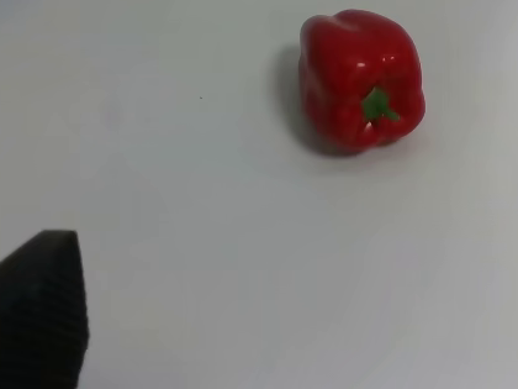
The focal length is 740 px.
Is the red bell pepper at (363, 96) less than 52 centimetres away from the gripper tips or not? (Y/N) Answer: Y
